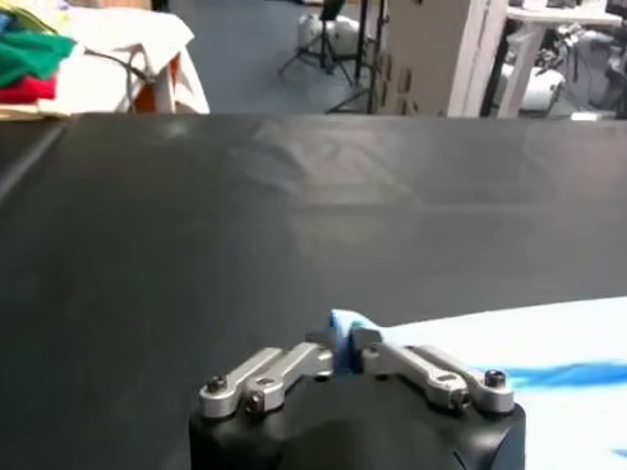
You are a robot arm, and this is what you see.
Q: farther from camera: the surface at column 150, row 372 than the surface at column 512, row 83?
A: No
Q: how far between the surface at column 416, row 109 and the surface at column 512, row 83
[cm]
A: 34.5
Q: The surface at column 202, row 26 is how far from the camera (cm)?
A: 419.5
